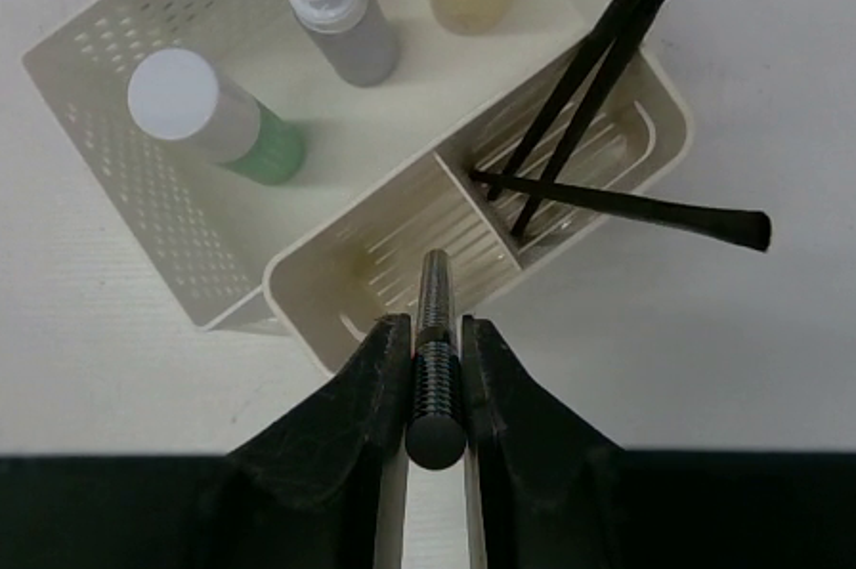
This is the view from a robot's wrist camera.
The way the white cap at (180,102) must go, vertically in the frame, to land at the white organizer box at (316,254) is down.
For the white cap at (180,102) to get to the white organizer box at (316,254), it must be dragged across the image to the right.
